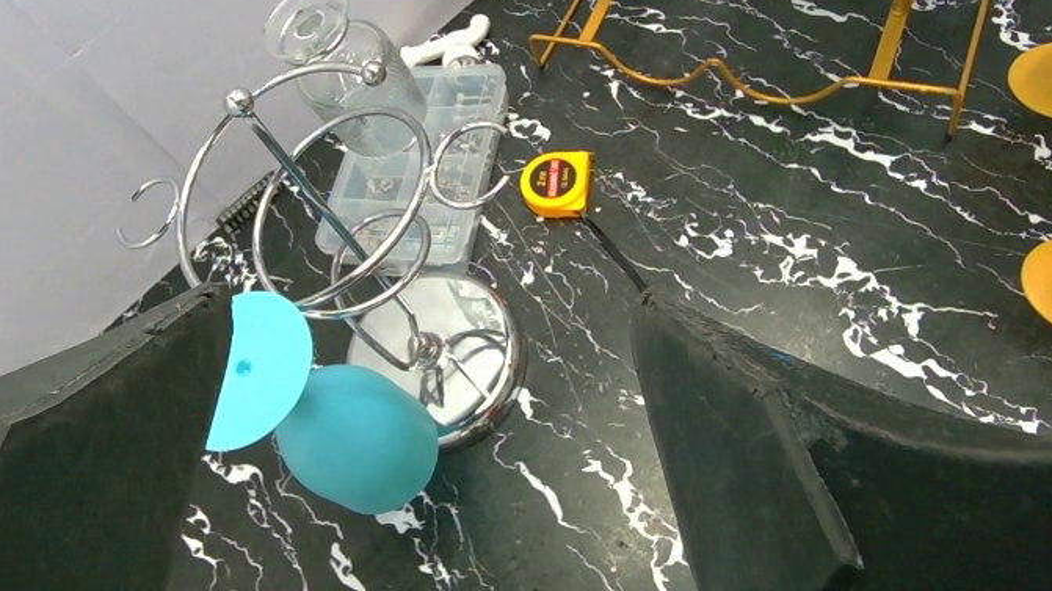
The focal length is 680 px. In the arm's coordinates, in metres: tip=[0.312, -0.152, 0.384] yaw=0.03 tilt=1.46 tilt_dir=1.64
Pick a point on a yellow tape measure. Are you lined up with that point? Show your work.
Yellow tape measure: at (555, 179)
Spot straight below the gripper: (603, 538)
Error right in the picture ≈ -0.002 m
Error up in the picture ≈ 0.275 m
Picture right, in the arm's axes = (cos(yaw), sin(yaw)) = (cos(0.03), sin(0.03)) = (1.000, 0.030)
Picture up, in the arm's axes = (-sin(yaw), cos(yaw)) = (-0.030, 1.000)
Move = error right × picture right + error up × picture up = -0.002 × (1.000, 0.030) + 0.275 × (-0.030, 1.000) = (-0.010, 0.275) m
New position = tip + move = (0.312, -0.152) + (-0.010, 0.275) = (0.302, 0.123) m
Distance to move = √((-0.010)² + 0.275²) = 0.275 m
Lined up (within 0.02 m)? 0.275 ≥ 0.02, so no
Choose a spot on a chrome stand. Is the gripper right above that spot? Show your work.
Chrome stand: at (439, 340)
Spot straight below the gripper: (603, 538)
Error right in the picture ≈ -0.106 m
Error up in the picture ≈ 0.143 m
Picture right, in the arm's axes = (cos(yaw), sin(yaw)) = (cos(0.03), sin(0.03)) = (1.000, 0.030)
Picture up, in the arm's axes = (-sin(yaw), cos(yaw)) = (-0.030, 1.000)
Move = error right × picture right + error up × picture up = -0.106 × (1.000, 0.030) + 0.143 × (-0.030, 1.000) = (-0.110, 0.140) m
New position = tip + move = (0.312, -0.152) + (-0.110, 0.140) = (0.202, -0.012) m
Distance to move = √((-0.110)² + 0.140²) = 0.178 m
Lined up (within 0.02 m)? 0.178 ≥ 0.02, so no
